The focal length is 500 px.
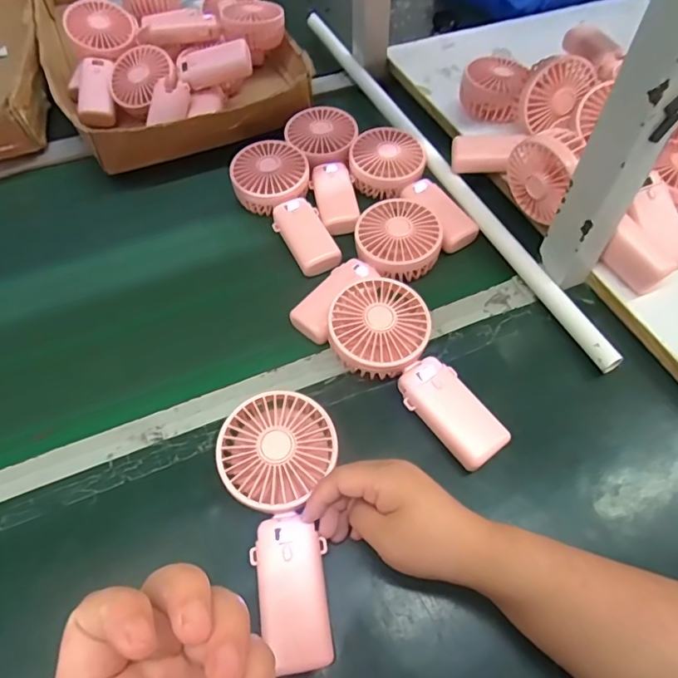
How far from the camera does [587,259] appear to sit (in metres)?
0.48

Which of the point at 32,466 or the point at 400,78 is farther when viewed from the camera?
the point at 400,78

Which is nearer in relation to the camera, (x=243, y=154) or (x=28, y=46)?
(x=243, y=154)

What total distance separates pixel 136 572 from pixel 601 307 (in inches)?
18.13

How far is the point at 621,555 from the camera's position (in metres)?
0.37

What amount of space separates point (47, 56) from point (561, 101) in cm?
68.2

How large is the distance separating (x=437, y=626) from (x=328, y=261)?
33.6 cm

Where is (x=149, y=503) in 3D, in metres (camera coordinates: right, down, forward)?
(-0.148, 0.128, 0.388)

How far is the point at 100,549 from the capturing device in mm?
367

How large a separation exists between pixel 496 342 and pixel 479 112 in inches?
12.24

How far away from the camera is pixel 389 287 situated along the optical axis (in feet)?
1.46

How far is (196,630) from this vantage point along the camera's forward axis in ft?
0.56

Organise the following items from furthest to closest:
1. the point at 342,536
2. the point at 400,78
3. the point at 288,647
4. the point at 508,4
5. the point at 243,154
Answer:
1. the point at 508,4
2. the point at 400,78
3. the point at 243,154
4. the point at 342,536
5. the point at 288,647

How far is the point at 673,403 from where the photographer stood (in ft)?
1.43

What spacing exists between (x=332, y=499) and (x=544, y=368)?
23.0cm

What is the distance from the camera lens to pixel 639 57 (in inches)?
12.64

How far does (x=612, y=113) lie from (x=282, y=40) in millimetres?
515

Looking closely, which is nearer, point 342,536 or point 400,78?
point 342,536

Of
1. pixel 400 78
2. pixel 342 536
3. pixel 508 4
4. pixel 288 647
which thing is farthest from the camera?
pixel 508 4

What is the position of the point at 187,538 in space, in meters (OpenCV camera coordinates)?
(-0.113, 0.149, 0.373)

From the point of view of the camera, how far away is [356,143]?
1.891 ft

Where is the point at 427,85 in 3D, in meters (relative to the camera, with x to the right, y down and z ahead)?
(0.115, -0.328, 0.646)

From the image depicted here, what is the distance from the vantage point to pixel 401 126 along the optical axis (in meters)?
0.62
